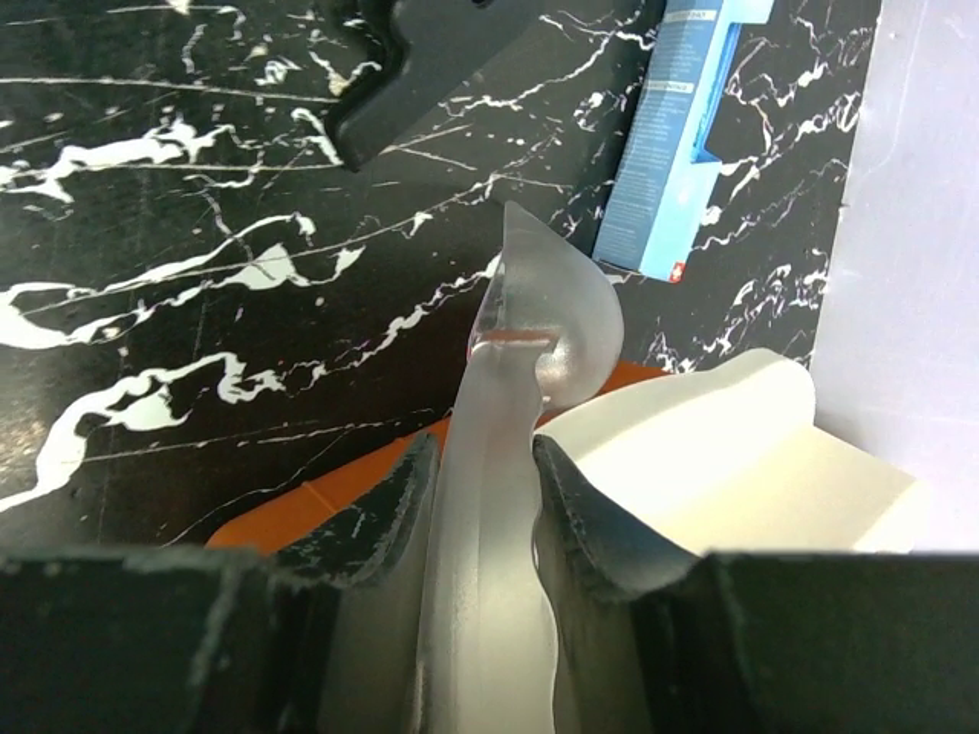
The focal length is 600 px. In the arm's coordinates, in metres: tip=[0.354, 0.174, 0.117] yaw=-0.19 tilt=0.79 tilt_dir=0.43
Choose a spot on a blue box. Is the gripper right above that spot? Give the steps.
Blue box: at (681, 124)
Going straight down, the gripper lands at: (307, 332)
Offset right in the image ≈ 0.173 m
Offset up in the image ≈ 0.068 m
Image right, in the arm's axes = (cos(yaw), sin(yaw)) = (cos(-0.19), sin(-0.19)) = (0.982, -0.189)
Image up, in the arm's axes = (-sin(yaw), cos(yaw)) = (0.189, 0.982)
Move = offset right × image right + offset up × image up = 0.173 × (0.982, -0.189) + 0.068 × (0.189, 0.982) = (0.183, 0.034) m
New position = tip + move = (0.354, 0.174) + (0.183, 0.034) = (0.537, 0.208) m
Length of the move = √(0.183² + 0.034²) = 0.186 m
Lined up (within 0.02 m)? 0.186 ≥ 0.02, so no
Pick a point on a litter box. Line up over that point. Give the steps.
Litter box: at (735, 444)
Going straight down, the gripper lands at: (307, 332)
Offset right in the image ≈ 0.107 m
Offset up in the image ≈ -0.036 m
Image right, in the arm's axes = (cos(yaw), sin(yaw)) = (cos(-0.19), sin(-0.19)) = (0.982, -0.189)
Image up, in the arm's axes = (-sin(yaw), cos(yaw)) = (0.189, 0.982)
Move = offset right × image right + offset up × image up = 0.107 × (0.982, -0.189) + (-0.036) × (0.189, 0.982) = (0.098, -0.056) m
New position = tip + move = (0.354, 0.174) + (0.098, -0.056) = (0.452, 0.118) m
Length of the move = √(0.098² + (-0.056)²) = 0.113 m
Lined up to begin with (within 0.02 m)? 0.113 ≥ 0.02, so no
